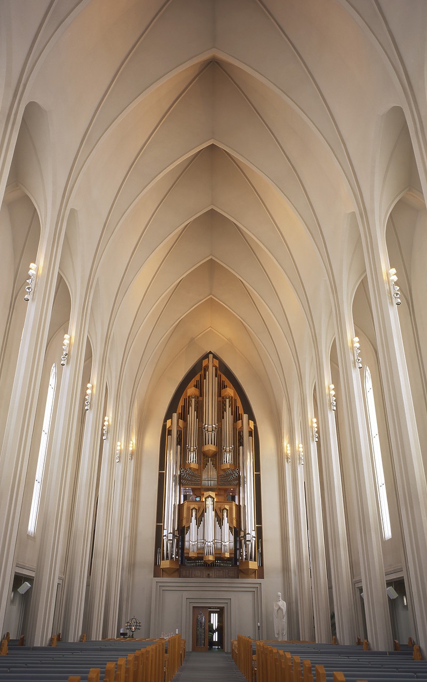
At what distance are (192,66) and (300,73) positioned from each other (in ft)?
11.0

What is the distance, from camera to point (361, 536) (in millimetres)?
12143

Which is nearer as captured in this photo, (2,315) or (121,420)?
(2,315)

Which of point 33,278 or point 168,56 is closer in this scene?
point 33,278

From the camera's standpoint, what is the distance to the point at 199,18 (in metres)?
13.3

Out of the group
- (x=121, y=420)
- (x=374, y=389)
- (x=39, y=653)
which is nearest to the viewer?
(x=39, y=653)

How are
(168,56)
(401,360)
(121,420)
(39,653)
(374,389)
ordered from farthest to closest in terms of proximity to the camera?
(121,420) → (374,389) → (168,56) → (401,360) → (39,653)

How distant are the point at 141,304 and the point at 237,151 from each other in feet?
23.2

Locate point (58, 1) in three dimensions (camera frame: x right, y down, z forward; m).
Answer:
(-2.88, -6.30, 10.01)

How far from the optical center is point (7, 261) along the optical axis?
48.9 ft

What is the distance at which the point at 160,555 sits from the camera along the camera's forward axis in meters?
22.9

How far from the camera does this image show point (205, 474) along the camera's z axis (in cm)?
2375

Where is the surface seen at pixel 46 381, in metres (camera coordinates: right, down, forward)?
(-5.57, 1.34, 18.00)

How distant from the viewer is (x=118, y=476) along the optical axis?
20.6 m

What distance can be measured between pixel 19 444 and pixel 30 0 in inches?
310

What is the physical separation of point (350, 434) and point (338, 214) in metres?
5.81

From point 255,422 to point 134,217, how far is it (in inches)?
481

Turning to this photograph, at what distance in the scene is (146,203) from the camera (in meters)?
17.6

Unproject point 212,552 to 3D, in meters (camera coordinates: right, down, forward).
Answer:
(-0.05, 8.49, 21.69)

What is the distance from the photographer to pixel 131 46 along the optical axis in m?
12.7

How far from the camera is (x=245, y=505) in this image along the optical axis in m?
23.0

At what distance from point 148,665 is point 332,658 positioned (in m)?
2.71

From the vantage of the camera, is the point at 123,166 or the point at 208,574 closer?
the point at 123,166
